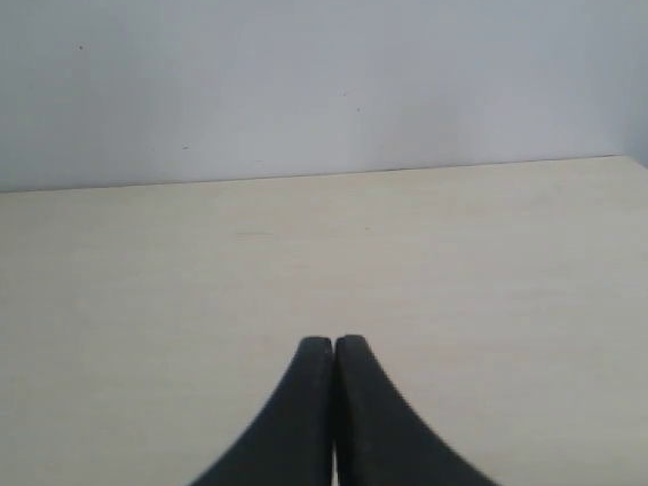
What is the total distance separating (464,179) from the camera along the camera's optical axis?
65.7cm

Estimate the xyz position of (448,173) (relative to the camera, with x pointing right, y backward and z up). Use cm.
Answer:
(14.9, -67.1, 8.3)

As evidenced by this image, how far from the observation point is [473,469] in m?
0.072

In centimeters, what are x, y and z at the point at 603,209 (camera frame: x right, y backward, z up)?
(28.7, -58.0, 3.5)

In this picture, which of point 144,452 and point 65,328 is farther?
point 65,328

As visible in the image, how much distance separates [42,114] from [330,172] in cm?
33.3

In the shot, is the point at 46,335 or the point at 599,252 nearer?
the point at 46,335

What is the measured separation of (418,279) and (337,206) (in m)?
0.158

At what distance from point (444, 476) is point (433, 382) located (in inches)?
12.91

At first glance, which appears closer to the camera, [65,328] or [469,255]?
[65,328]

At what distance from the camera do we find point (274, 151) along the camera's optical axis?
67.1 centimetres

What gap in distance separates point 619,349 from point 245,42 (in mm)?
453

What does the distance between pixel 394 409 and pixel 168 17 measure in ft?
1.910

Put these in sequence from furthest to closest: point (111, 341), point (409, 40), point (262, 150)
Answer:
1. point (262, 150)
2. point (409, 40)
3. point (111, 341)

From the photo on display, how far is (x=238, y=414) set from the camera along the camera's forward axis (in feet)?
1.216

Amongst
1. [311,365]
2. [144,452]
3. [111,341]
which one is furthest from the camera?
[111,341]

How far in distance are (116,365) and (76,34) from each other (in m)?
0.367

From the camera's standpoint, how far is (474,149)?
26.61 inches

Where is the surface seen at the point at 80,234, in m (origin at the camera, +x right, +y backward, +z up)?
(-0.250, -0.586, 0.009)

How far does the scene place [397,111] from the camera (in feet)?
2.115

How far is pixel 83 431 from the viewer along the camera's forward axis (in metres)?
0.364

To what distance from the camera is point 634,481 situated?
0.317 metres

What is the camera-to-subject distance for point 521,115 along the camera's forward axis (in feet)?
2.138
